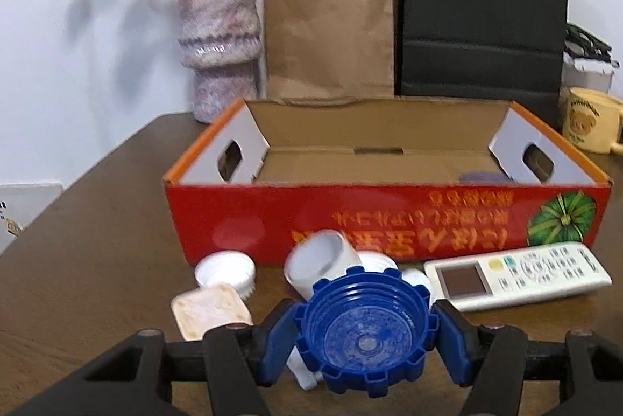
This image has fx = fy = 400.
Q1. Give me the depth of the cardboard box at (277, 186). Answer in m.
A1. 0.249 m or so.

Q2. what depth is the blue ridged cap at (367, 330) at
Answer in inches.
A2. The depth is 5.6 in.

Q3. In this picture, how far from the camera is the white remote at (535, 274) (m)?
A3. Looks like 0.252 m.

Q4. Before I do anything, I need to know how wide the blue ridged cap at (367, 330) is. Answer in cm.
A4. Roughly 4.8 cm.

